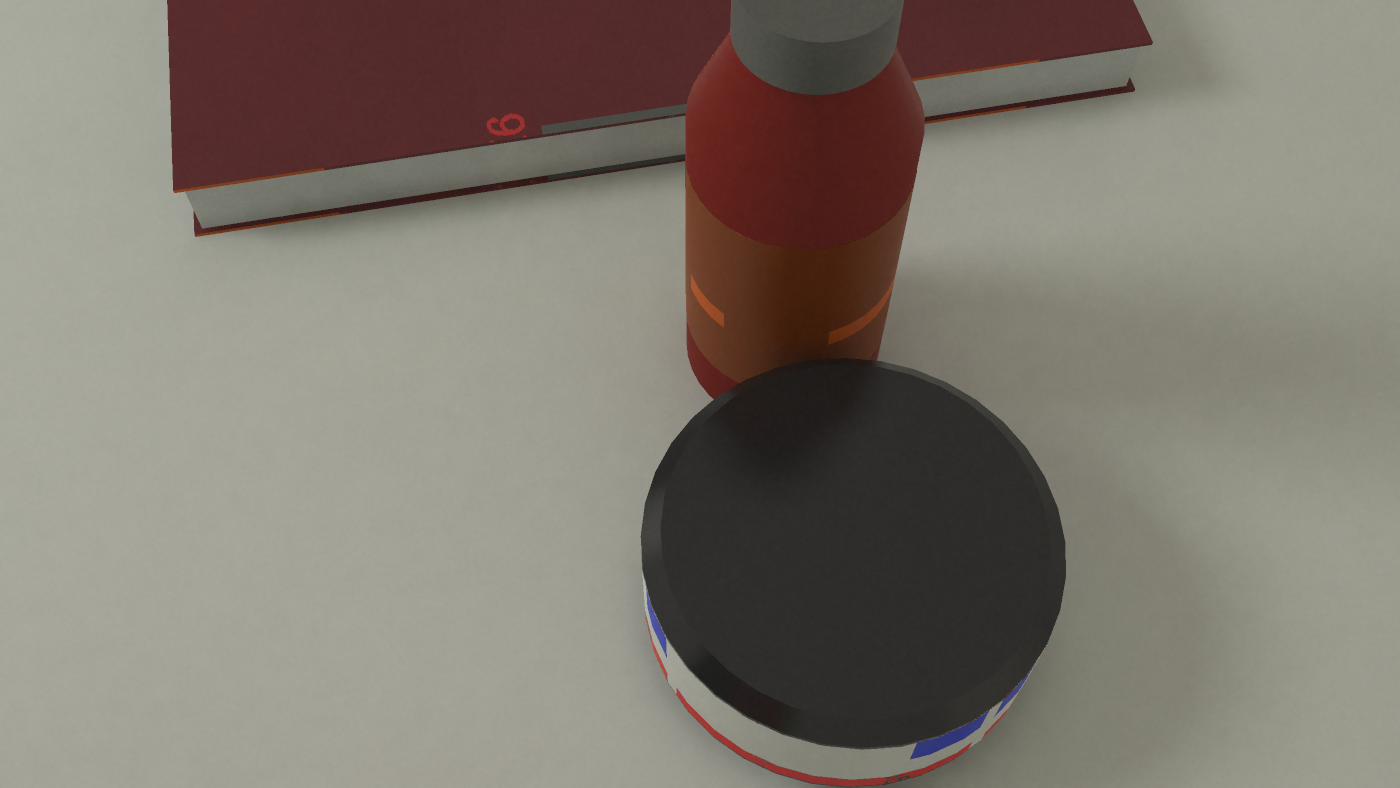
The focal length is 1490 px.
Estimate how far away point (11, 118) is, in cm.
39.2
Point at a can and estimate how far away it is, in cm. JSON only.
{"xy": [849, 570], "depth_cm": 29.1}
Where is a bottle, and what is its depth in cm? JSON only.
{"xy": [796, 186], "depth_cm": 27.3}
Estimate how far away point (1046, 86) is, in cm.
39.2
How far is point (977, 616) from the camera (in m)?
0.287
